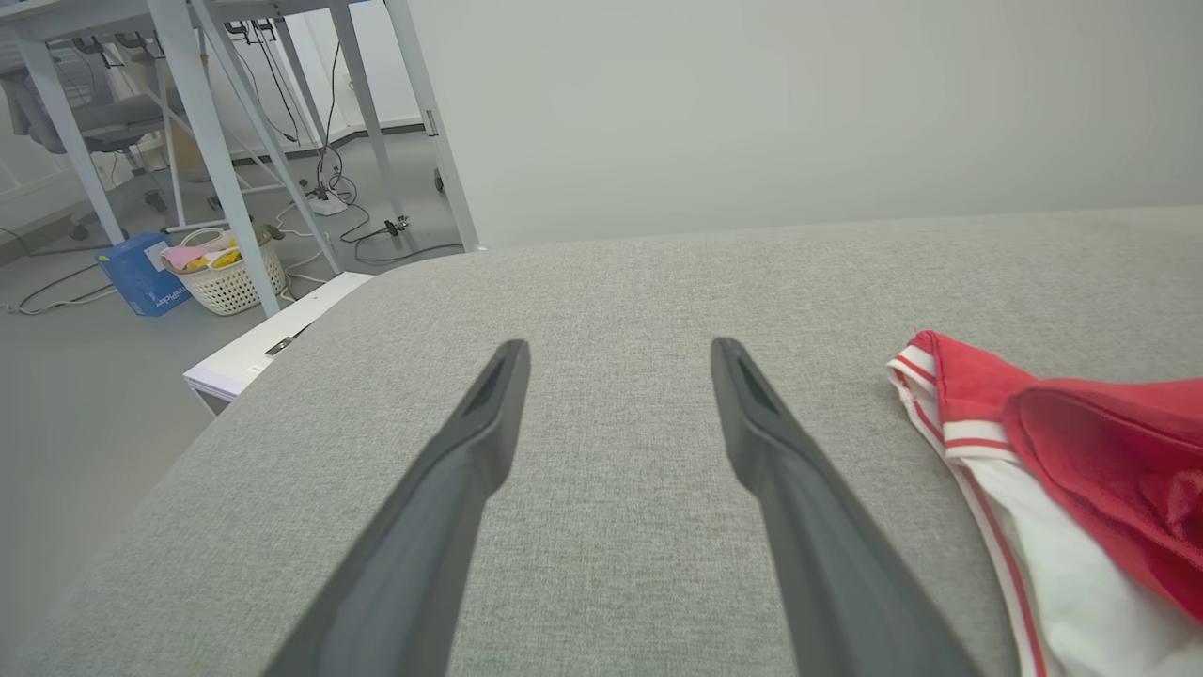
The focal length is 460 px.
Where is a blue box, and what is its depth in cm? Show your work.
Pixel: (152, 290)
Edge pixels: (127, 239), (162, 314)
Span in pixels = sqrt((162 - 127)^2 + (314 - 239)^2) = 83 px
Real span ≈ 23.4 cm
Distance = focal length * real span / span in pixels = 460 * 23.4 / 83 = 129.7 cm
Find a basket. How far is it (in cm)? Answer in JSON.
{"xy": [223, 290], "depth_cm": 120.9}
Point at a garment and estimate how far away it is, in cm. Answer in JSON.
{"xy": [1096, 626], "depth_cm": 14.1}
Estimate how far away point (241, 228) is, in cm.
94.2
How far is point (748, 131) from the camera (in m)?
0.590
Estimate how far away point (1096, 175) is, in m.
0.547
